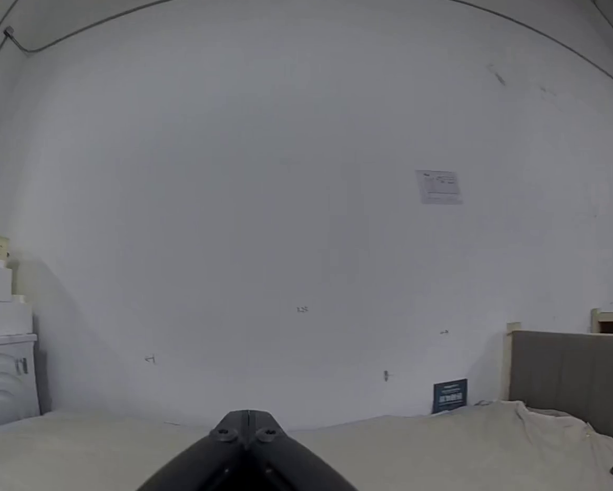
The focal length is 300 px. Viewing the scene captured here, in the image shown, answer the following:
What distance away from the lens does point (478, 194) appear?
4.292ft

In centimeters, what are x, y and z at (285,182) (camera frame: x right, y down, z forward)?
(-8.5, -26.9, 125.5)

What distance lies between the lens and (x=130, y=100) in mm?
1333

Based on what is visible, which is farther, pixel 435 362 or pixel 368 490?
pixel 435 362

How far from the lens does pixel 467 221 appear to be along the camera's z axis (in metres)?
1.274

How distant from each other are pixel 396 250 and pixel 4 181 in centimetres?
231.1

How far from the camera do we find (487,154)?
53.76 inches

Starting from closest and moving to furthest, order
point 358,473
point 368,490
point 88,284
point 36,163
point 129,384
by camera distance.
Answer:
point 368,490
point 358,473
point 129,384
point 88,284
point 36,163

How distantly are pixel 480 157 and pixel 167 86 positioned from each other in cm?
165.8

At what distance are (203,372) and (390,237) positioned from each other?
3.103 feet

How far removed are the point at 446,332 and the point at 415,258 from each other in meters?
0.338

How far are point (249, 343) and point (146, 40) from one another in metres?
1.925

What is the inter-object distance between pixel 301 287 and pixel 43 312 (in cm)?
129.0

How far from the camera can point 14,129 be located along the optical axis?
1.288m

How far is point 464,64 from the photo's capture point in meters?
1.513

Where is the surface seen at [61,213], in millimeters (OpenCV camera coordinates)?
(-1240, -211, 1175)

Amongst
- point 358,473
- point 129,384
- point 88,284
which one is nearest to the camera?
point 358,473

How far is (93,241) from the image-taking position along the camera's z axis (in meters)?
1.152

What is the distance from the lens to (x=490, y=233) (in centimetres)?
127.1

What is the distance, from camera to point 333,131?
1.325 m

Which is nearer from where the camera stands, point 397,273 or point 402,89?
point 397,273

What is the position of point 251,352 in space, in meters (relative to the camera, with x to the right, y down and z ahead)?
(-0.206, 0.417, 1.092)

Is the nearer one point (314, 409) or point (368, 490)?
point (368, 490)
